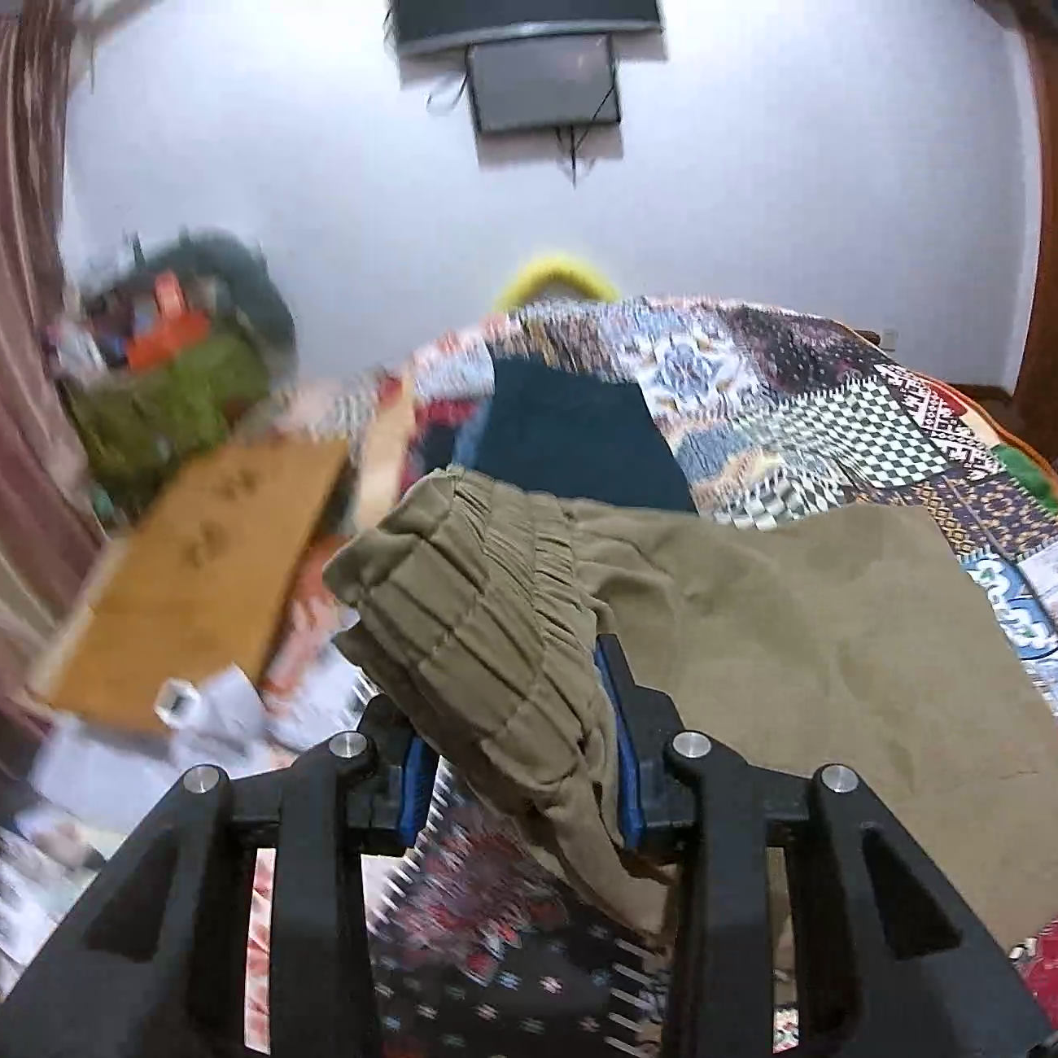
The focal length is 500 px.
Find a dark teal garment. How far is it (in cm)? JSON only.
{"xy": [565, 435], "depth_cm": 50.6}
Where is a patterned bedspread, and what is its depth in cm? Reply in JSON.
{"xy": [782, 413], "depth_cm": 57.2}
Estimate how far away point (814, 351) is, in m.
0.606
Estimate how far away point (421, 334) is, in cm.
148.6
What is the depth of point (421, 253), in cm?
132.1
